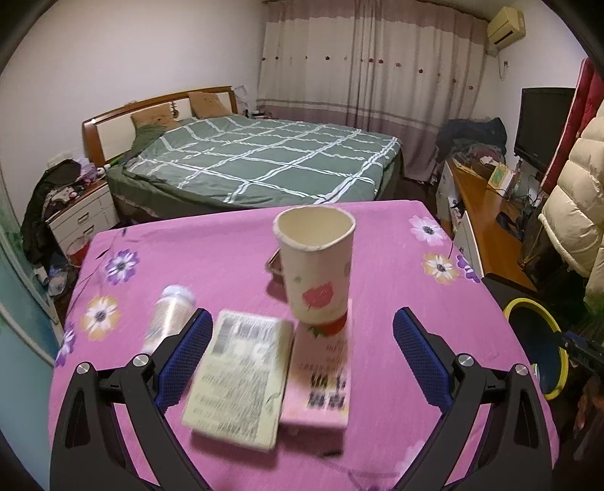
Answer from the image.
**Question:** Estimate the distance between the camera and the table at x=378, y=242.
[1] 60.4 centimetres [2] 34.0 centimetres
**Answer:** 2

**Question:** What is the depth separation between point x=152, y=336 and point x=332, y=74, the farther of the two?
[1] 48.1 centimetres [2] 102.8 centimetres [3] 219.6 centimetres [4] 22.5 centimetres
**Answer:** 3

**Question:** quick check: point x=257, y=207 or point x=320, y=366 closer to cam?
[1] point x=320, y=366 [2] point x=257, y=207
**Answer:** 1

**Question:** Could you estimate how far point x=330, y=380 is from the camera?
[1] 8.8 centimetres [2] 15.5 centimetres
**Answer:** 2

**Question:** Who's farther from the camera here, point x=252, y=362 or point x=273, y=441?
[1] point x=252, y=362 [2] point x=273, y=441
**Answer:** 1

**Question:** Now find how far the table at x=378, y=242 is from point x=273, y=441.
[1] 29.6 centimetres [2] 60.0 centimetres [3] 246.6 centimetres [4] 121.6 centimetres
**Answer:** 1

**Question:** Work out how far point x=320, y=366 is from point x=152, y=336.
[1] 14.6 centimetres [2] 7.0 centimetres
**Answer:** 1

